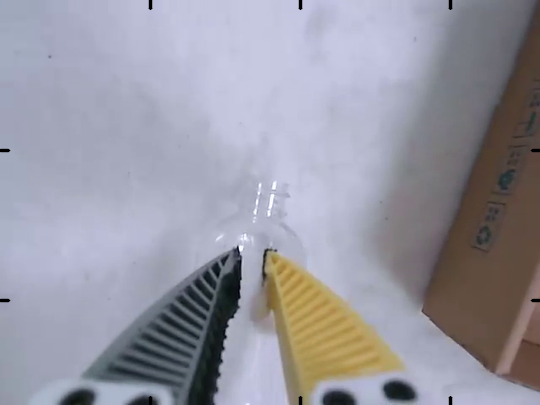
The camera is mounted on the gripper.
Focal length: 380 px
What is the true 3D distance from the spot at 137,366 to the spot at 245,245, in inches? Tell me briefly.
About 3.2 inches apart.
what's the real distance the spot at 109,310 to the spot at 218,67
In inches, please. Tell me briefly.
Best guess: 4.3 inches.
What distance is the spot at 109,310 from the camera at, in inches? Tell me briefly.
Its depth is about 6.2 inches.
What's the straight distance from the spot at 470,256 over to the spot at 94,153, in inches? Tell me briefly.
6.0 inches or so.
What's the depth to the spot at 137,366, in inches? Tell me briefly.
Approximately 3.1 inches.
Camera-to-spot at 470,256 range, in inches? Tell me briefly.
Around 5.8 inches.
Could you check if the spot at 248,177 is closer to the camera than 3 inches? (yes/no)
No.
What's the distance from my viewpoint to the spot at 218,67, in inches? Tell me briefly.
The depth is 6.0 inches.
